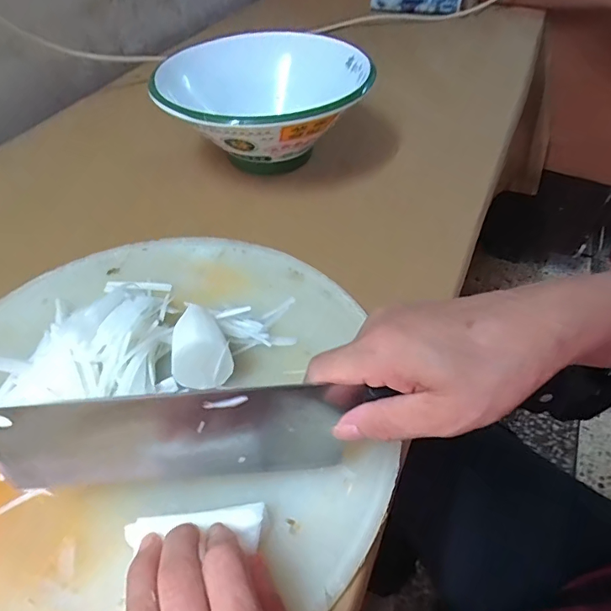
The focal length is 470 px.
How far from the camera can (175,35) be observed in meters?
0.973

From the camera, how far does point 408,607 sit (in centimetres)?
85.8

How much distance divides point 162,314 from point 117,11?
0.720 m

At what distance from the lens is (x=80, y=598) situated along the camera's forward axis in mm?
249

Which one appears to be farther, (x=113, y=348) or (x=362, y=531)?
(x=113, y=348)

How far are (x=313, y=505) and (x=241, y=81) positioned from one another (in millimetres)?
461

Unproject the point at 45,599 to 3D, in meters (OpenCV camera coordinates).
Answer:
(-0.138, 0.156, 0.249)

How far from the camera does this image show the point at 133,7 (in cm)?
85.2

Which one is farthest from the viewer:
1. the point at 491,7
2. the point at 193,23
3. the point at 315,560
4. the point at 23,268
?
the point at 193,23

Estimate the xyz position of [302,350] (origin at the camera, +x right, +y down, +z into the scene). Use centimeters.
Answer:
(-0.2, 3.4, 35.5)

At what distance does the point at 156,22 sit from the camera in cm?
91.8

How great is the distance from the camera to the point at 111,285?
1.340 feet

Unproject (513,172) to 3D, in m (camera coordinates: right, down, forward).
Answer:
(0.526, -0.335, 1.185)

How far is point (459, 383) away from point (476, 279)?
1.327 m

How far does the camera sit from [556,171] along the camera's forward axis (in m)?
1.180

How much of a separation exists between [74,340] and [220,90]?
1.124ft

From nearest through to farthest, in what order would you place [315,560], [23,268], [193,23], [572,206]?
1. [315,560]
2. [23,268]
3. [193,23]
4. [572,206]

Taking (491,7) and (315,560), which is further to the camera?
(491,7)

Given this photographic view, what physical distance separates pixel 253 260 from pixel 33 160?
0.306 m

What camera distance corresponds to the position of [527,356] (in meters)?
0.200

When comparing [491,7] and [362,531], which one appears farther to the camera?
[491,7]

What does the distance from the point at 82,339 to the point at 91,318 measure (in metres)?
0.021

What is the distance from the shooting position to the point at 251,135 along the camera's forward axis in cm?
44.5
